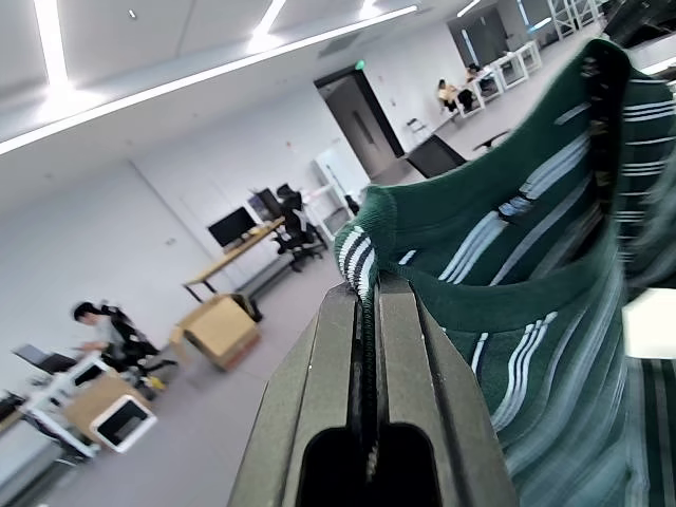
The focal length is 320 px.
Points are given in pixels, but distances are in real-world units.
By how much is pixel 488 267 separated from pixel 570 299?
6.0 centimetres

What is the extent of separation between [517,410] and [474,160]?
118 mm

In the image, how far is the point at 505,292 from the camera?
0.15 meters

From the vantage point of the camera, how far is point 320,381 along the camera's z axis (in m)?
0.06

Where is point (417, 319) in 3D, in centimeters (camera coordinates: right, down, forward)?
(1.5, 1.1, 7.0)

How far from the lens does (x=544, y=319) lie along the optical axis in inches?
6.24

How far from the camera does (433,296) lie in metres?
0.13

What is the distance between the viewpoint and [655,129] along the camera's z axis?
0.543ft

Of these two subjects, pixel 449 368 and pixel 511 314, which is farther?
pixel 511 314

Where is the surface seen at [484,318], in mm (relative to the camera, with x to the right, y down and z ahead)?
(59, 21, 142)

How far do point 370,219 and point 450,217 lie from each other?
0.143 feet

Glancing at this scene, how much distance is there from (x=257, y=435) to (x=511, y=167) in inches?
5.32

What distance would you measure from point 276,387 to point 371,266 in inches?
1.60

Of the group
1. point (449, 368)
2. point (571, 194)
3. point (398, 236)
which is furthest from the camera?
point (571, 194)

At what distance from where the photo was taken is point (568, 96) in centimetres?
14.5

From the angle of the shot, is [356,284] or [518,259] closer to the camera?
[356,284]

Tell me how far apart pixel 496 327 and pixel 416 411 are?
0.343ft

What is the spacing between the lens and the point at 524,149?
137 millimetres

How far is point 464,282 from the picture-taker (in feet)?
0.45

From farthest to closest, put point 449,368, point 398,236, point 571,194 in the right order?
point 571,194, point 398,236, point 449,368

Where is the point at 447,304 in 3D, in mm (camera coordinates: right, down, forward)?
(41, 14, 134)

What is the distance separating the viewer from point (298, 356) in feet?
0.22

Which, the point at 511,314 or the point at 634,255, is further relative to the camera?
the point at 634,255
